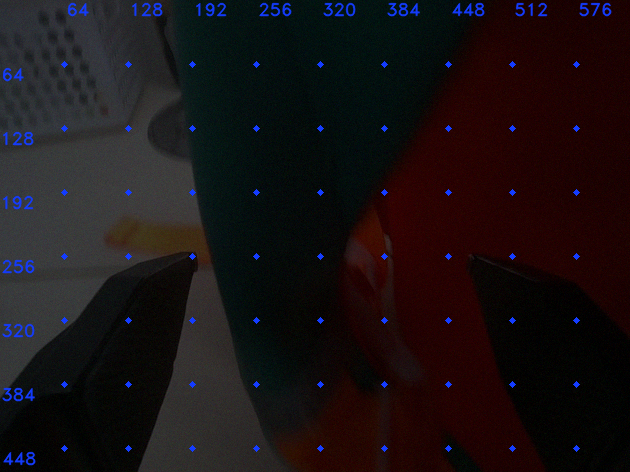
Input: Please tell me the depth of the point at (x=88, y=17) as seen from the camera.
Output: ~354 millimeters
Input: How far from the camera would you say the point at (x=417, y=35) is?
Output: ~58 millimeters
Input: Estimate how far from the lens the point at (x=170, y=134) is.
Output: ~448 millimeters
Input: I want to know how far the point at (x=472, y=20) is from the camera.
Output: ~73 millimeters
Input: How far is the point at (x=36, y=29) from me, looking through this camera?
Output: ~353 millimeters
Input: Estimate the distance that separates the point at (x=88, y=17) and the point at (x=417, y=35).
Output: ~408 millimeters
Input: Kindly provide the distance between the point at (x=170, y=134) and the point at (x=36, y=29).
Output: ~149 millimeters
